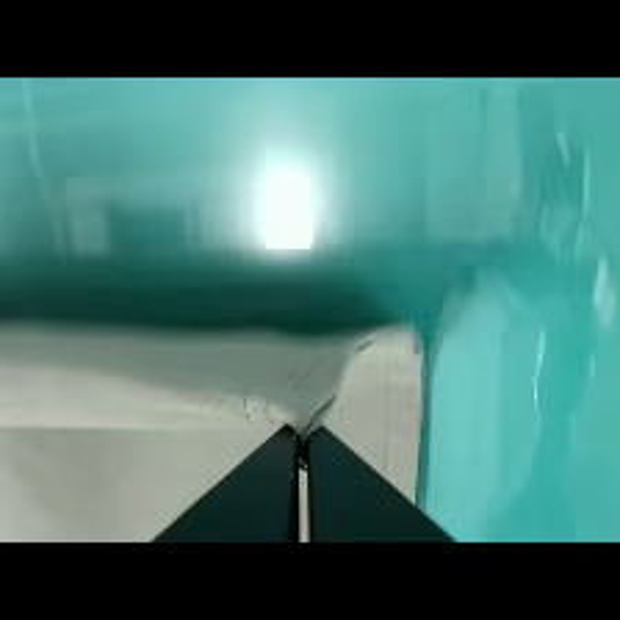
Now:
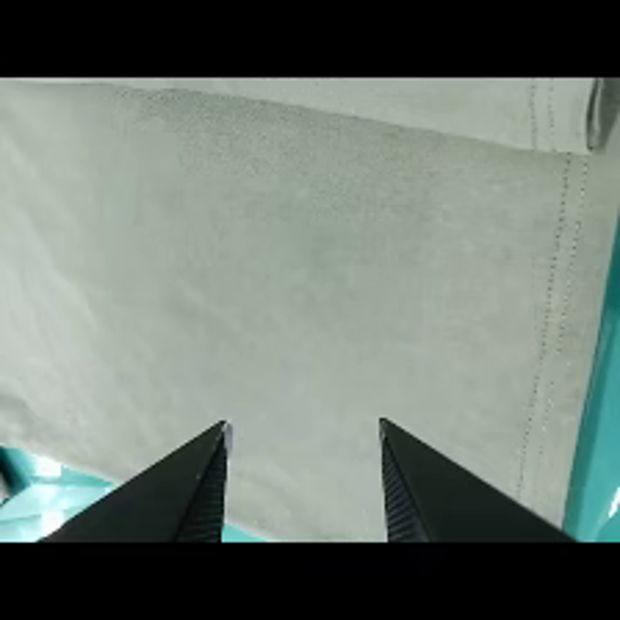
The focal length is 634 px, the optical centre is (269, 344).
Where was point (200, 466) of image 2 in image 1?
on the gripper
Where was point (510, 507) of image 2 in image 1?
on the gripper
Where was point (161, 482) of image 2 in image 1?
on the gripper
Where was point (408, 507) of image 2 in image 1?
on the gripper
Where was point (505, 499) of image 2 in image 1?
on the gripper
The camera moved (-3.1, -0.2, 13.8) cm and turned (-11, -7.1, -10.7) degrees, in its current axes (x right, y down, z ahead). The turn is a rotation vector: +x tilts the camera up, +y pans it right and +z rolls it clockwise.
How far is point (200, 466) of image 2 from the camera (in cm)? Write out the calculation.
Same point in image 1: it moves with the camera, so can't triangulate
Depth ≈ 13.2 cm
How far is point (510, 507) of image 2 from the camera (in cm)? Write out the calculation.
Same point in image 1: it moves with the camera, so can't triangulate
Depth ≈ 12.1 cm
